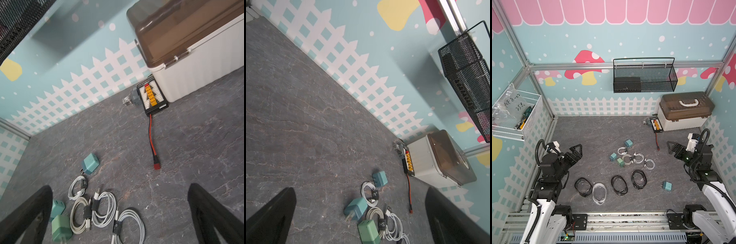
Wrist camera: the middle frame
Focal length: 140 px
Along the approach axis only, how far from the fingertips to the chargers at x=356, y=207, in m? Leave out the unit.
0.133
